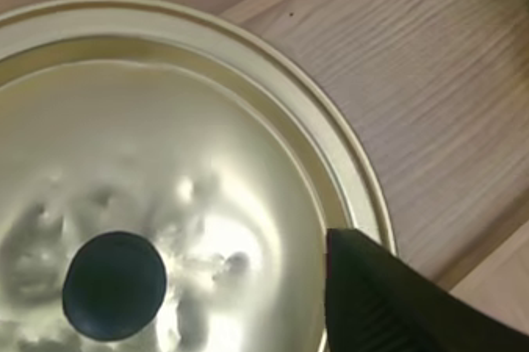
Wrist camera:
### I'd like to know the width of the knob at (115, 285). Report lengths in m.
Around 0.027 m.

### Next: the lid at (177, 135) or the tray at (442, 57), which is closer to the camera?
The lid.

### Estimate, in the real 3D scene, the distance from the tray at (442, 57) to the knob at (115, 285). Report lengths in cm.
Around 21.2 cm.

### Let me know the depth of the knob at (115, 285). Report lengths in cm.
Around 15.4 cm.

